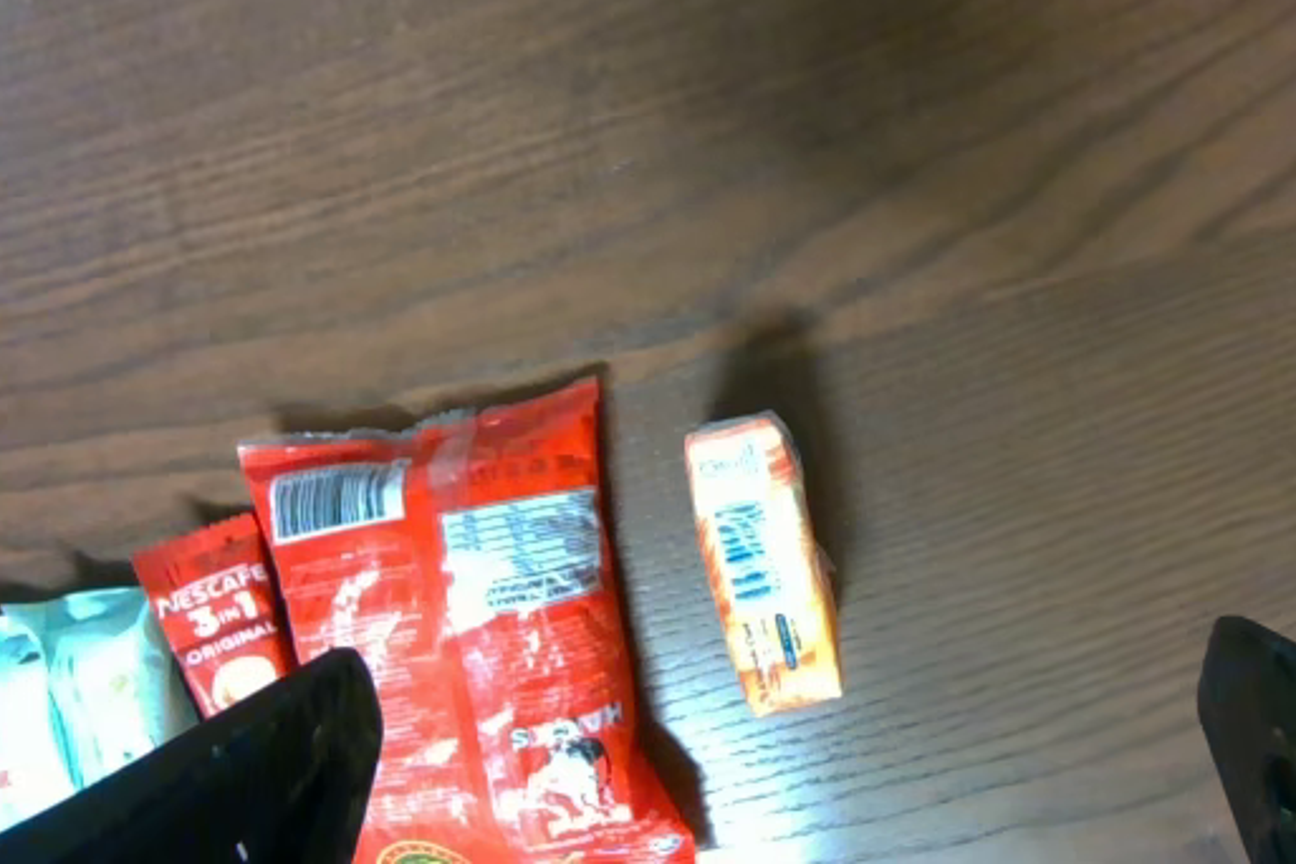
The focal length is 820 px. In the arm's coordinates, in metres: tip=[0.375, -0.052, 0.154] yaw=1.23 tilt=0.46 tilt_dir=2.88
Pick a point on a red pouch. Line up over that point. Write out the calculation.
Red pouch: at (200, 572)
Where the gripper would land: (786, 557)
Gap right in the picture ≈ -0.174 m
Gap up in the picture ≈ -0.012 m
Picture right, in the arm's axes = (cos(yaw), sin(yaw)) = (cos(1.23), sin(1.23)) = (0.334, 0.942)
Picture up, in the arm's axes = (-sin(yaw), cos(yaw)) = (-0.942, 0.334)
Move = gap right * picture right + gap up * picture up = -0.174 * (0.334, 0.942) + (-0.012) * (-0.942, 0.334) = (-0.047, -0.168) m
Target = tip + move = (0.375, -0.052) + (-0.047, -0.168) = (0.328, -0.220) m
Distance to move = sqrt((-0.047)^2 + (-0.168)^2) = 0.174 m
Lined up to begin with (within 0.02 m)? 0.174 >= 0.02, so no
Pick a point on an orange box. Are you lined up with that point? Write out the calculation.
Orange box: at (756, 539)
Where the gripper would land: (786, 557)
Gap right in the picture ≈ -0.008 m
Gap up in the picture ≈ 0.004 m
Picture right, in the arm's axes = (cos(yaw), sin(yaw)) = (cos(1.23), sin(1.23)) = (0.334, 0.942)
Picture up, in the arm's axes = (-sin(yaw), cos(yaw)) = (-0.942, 0.334)
Move = gap right * picture right + gap up * picture up = -0.008 * (0.334, 0.942) + 0.004 * (-0.942, 0.334) = (-0.006, -0.006) m
Target = tip + move = (0.375, -0.052) + (-0.006, -0.006) = (0.369, -0.058) m
Distance to move = sqrt((-0.006)^2 + (-0.006)^2) = 0.008 m
Lined up (within 0.02 m)? 0.008 < 0.02, so yes
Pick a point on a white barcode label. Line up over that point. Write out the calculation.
White barcode label: at (334, 498)
Where the gripper would land: (786, 557)
Gap right in the picture ≈ -0.131 m
Gap up in the picture ≈ 0.011 m
Picture right, in the arm's axes = (cos(yaw), sin(yaw)) = (cos(1.23), sin(1.23)) = (0.334, 0.942)
Picture up, in the arm's axes = (-sin(yaw), cos(yaw)) = (-0.942, 0.334)
Move = gap right * picture right + gap up * picture up = -0.131 * (0.334, 0.942) + 0.011 * (-0.942, 0.334) = (-0.054, -0.120) m
Target = tip + move = (0.375, -0.052) + (-0.054, -0.120) = (0.321, -0.172) m
Distance to move = sqrt((-0.054)^2 + (-0.120)^2) = 0.132 m
Lined up to begin with (within 0.02 m)? 0.132 >= 0.02, so no
